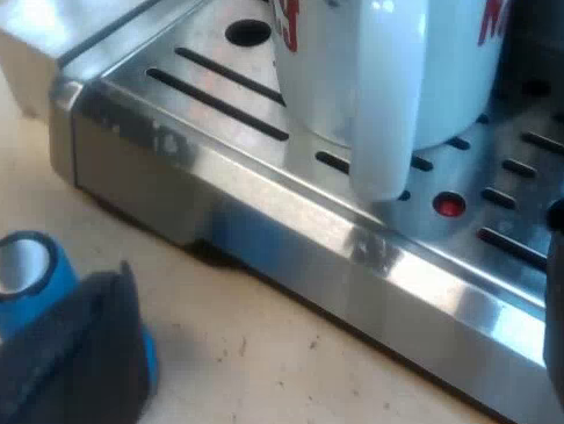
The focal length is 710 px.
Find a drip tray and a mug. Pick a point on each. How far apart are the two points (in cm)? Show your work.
Drip tray: pixel (301, 223), depth: about 22.5 cm
Mug: pixel (393, 2), depth: about 16.2 cm
Gap in the image plane: about 6.1 cm
Depth gap = 22.5 - 16.2 = 6.3 cm
Straight-line distance = sqrt(gap in the image plane^2 + depth gap^2) = sqrt(6.1^2 + 6.3^2) = 8.8 cm
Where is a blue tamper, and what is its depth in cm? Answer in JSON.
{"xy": [22, 281], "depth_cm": 18.8}
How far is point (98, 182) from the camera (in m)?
0.280
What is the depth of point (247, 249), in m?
0.244
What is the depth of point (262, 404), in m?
0.240
